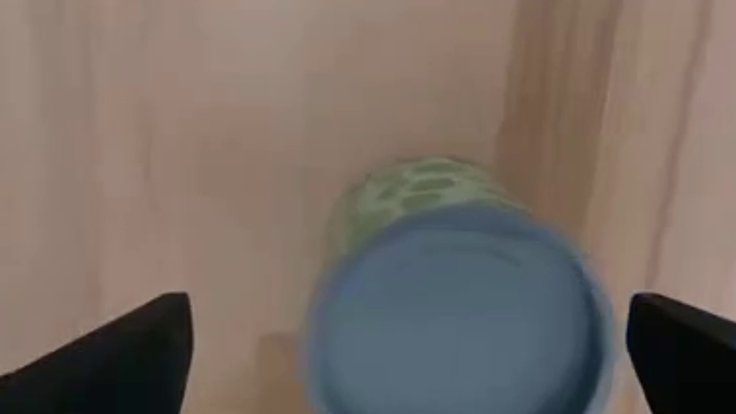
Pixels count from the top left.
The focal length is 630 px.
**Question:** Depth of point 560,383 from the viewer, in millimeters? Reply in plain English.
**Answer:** In this image, the depth of point 560,383 is roughly 133 millimetres.

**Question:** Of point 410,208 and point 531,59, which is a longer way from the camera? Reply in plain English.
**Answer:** Given point 410,208 and point 531,59, the farther one from the lens is point 531,59.

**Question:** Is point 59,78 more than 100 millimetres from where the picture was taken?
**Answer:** Yes.

